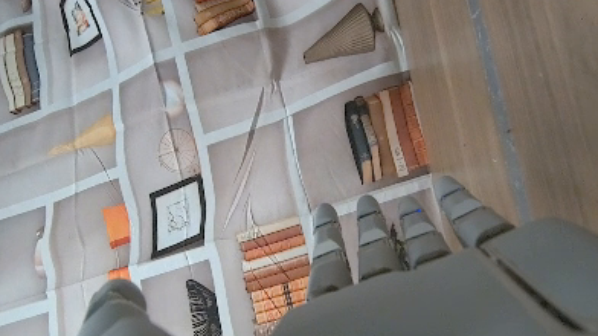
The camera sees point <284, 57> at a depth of 58.5 cm.
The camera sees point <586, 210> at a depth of 15.6 cm.
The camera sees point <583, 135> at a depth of 15.0 cm.
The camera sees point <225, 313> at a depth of 51.9 cm.
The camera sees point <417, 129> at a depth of 50.5 cm.
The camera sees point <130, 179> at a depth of 59.8 cm.
